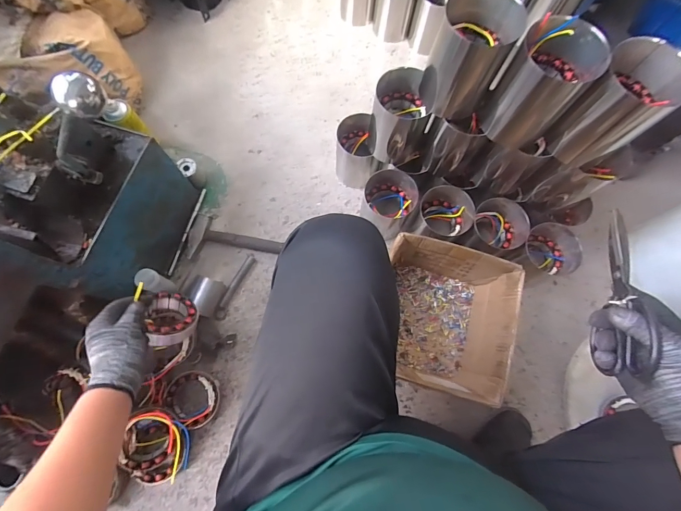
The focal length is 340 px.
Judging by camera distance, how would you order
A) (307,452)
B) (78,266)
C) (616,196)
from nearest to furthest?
(307,452) < (78,266) < (616,196)

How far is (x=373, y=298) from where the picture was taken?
0.39 metres

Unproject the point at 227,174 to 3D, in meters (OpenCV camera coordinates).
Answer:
(-0.312, -0.224, 0.943)

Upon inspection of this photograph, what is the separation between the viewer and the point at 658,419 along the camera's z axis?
1.166 ft

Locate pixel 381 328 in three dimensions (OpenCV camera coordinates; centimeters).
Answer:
(4.8, 8.6, 40.4)

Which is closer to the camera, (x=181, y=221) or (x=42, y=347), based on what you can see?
(x=42, y=347)

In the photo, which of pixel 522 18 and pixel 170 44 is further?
pixel 170 44

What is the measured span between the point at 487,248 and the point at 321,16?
934 millimetres

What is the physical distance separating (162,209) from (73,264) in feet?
0.74

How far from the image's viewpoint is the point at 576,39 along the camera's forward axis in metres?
0.54

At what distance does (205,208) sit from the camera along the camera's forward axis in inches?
35.57

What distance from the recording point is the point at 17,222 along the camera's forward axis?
2.021 ft

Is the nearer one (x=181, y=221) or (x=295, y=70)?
(x=181, y=221)

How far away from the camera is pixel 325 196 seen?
0.94m

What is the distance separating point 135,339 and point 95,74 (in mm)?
764

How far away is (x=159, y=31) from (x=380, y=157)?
0.85 meters

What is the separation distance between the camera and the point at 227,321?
826 mm

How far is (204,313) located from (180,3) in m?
1.02

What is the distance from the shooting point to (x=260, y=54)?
105.8 cm

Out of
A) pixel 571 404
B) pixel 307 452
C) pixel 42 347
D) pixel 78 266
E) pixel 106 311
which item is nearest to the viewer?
pixel 307 452

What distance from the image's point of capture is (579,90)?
0.51 meters

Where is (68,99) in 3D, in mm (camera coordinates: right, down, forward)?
(-173, -99, 216)

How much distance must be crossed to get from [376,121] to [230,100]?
53.6 cm
